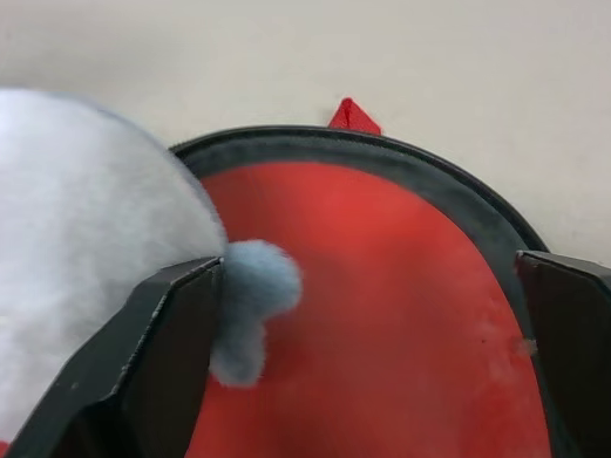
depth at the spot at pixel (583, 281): 75 mm
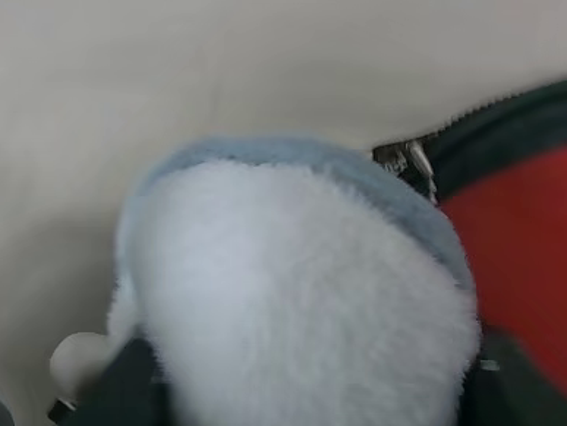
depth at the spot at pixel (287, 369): 63 mm
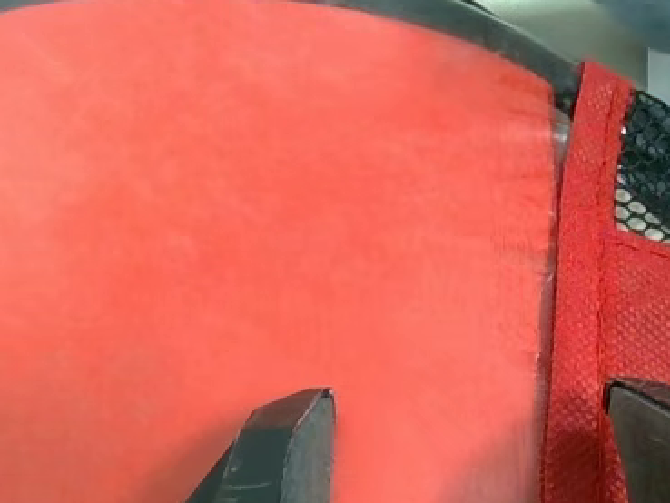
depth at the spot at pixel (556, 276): 123 mm
